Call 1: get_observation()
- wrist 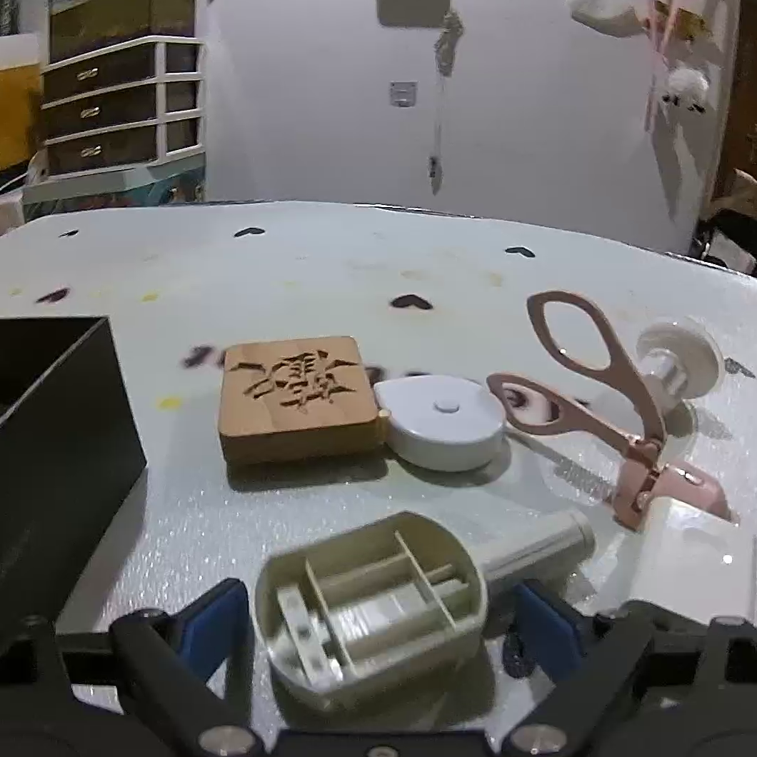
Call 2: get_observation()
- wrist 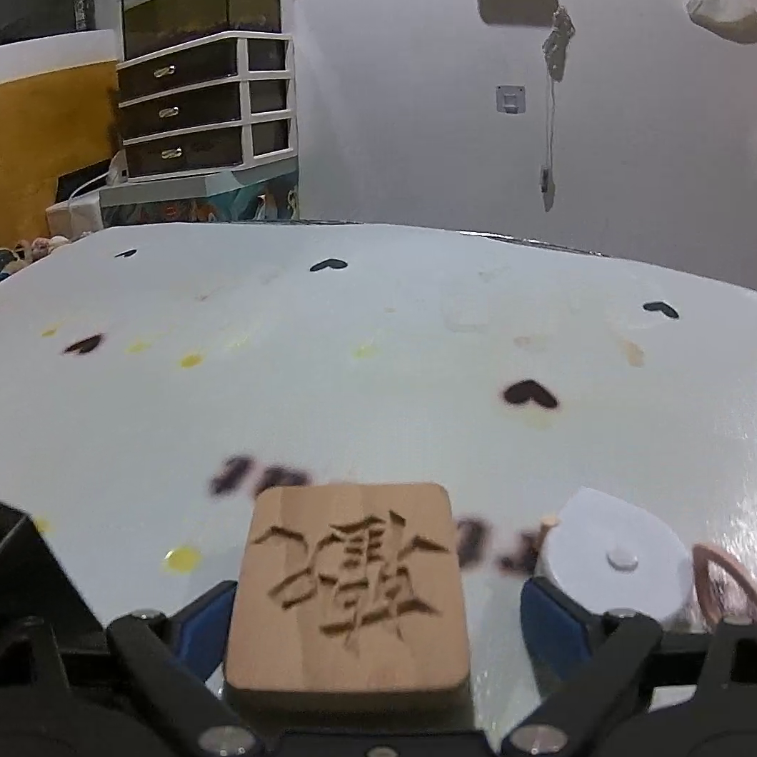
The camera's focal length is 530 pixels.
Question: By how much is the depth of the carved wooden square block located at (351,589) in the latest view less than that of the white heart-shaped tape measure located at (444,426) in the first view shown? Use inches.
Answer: 2.6 inches

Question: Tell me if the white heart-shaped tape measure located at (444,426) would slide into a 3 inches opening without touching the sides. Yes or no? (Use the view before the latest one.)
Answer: yes

